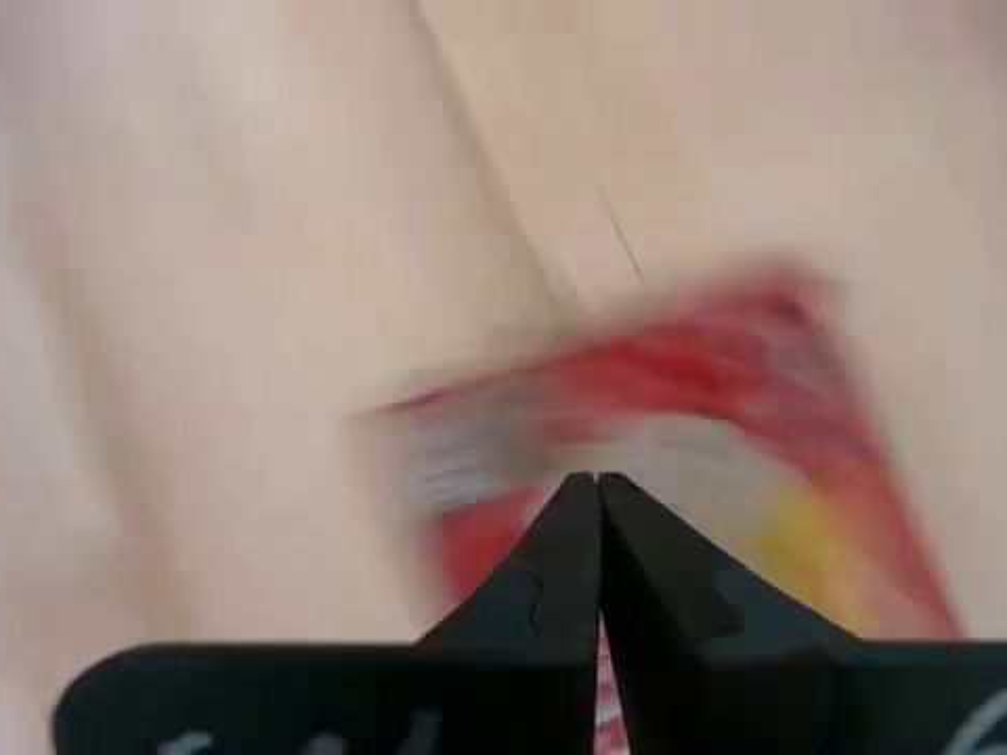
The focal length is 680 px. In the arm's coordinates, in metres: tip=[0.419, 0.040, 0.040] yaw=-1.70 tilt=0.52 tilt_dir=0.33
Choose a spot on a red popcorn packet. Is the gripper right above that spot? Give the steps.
Red popcorn packet: at (699, 401)
Going straight down, the gripper lands at: (633, 483)
Offset right in the image ≈ 0.014 m
Offset up in the image ≈ 0.017 m
Image right, in the arm's axes = (cos(yaw), sin(yaw)) = (cos(-1.70), sin(-1.70)) = (-0.129, -0.992)
Image up, in the arm's axes = (-sin(yaw), cos(yaw)) = (0.992, -0.129)
Move = offset right * image right + offset up * image up = 0.014 * (-0.129, -0.992) + 0.017 * (0.992, -0.129) = (0.015, -0.016) m
Target = tip + move = (0.419, 0.040) + (0.015, -0.016) = (0.434, 0.024) m
Length of the move = sqrt(0.015^2 + (-0.016)^2) = 0.022 m
Lined up (within 0.02 m)? 0.022 >= 0.02, so no
